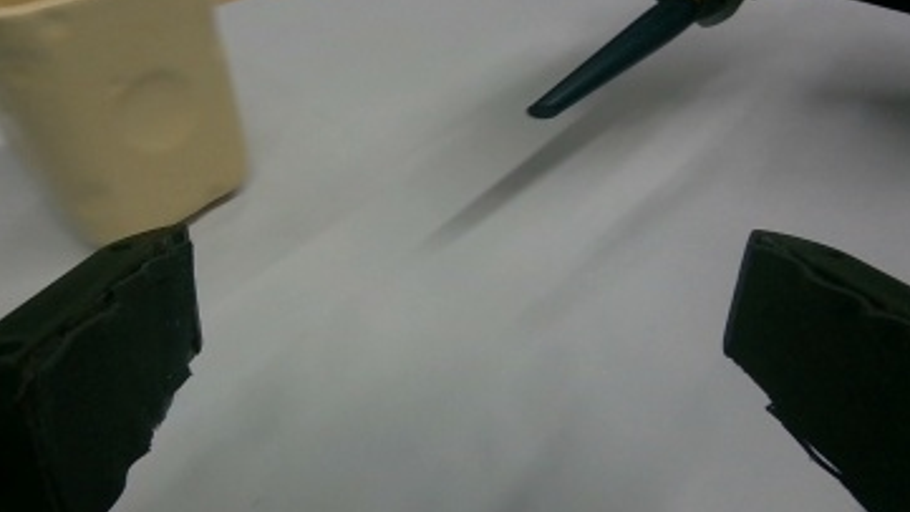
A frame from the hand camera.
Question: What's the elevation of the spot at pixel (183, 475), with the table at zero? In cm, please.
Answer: 0.0

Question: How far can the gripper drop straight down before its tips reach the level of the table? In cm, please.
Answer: 9.9

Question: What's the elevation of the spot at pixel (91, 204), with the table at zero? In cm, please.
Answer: 3.4

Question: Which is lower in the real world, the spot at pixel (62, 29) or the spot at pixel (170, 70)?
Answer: spot at pixel (170, 70)

